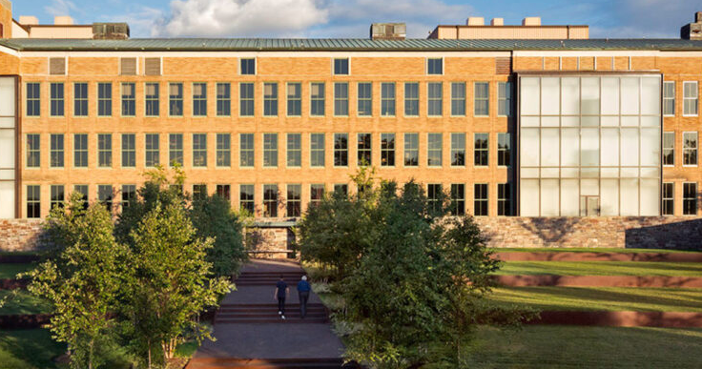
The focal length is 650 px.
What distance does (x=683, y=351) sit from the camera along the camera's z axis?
25.3 metres

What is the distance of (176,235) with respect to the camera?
20.2m

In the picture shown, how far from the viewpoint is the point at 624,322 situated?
96.1 feet

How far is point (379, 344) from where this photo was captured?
66.7ft

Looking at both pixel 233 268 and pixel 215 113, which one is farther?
pixel 215 113

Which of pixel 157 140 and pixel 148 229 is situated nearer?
pixel 148 229

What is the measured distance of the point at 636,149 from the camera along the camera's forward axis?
58.3m

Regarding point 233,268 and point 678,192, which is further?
point 678,192

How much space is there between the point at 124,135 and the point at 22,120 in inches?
336

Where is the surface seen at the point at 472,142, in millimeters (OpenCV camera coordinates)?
(10050, -3590, 57491)

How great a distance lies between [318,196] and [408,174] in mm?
7896

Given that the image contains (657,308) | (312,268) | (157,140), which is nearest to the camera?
(657,308)

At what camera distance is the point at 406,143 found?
186 ft

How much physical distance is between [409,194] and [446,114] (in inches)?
1034

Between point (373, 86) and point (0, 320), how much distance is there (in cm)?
3707

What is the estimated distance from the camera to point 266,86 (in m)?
54.7

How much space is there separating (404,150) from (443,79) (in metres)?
6.84

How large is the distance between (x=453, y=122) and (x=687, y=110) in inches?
786

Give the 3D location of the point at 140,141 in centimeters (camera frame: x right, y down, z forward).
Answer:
(-1786, -362, 5309)

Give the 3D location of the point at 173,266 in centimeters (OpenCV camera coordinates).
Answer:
(-568, 260, 2004)

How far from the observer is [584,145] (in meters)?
57.8

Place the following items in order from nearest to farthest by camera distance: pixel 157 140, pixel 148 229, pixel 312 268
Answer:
pixel 148 229, pixel 312 268, pixel 157 140

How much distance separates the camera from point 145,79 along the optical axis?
2089 inches
